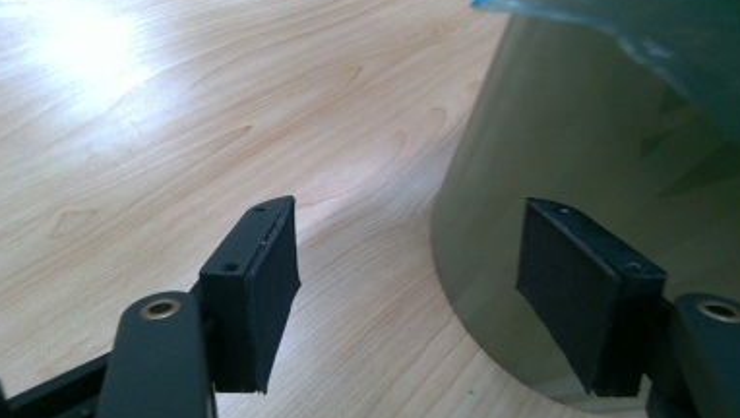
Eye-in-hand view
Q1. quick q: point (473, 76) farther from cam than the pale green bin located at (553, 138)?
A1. yes

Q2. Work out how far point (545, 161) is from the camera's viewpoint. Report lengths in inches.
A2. Approximately 4.9 in.

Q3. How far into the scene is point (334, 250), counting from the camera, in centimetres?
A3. The depth is 21.3 cm.

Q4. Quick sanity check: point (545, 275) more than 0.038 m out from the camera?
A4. yes

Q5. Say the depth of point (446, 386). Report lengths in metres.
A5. Around 0.187 m.

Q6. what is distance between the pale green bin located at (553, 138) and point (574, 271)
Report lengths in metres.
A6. Best guess: 0.064 m.

